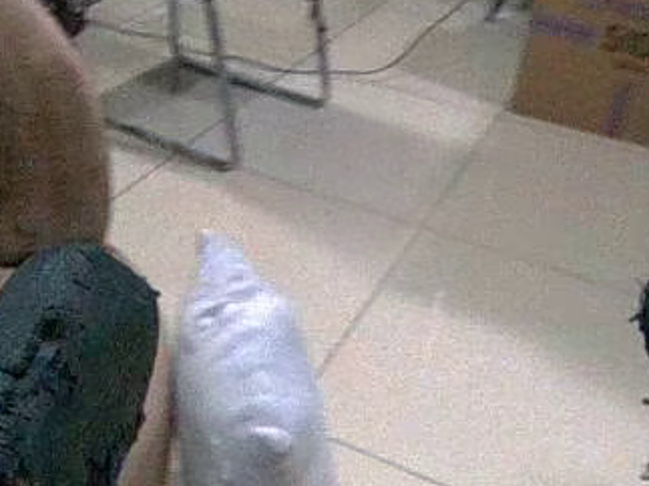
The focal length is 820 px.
true distance pixel (25,187) to pixel (1,340): 0.738 meters
range pixel (9,412) to pixel (125,360): 0.022 meters
depth of pixel (25,187): 0.763 meters
pixel (79,474) to pixel (21,432) straight line: 0.010 meters
camera depth of pixel (1,340): 0.072 meters
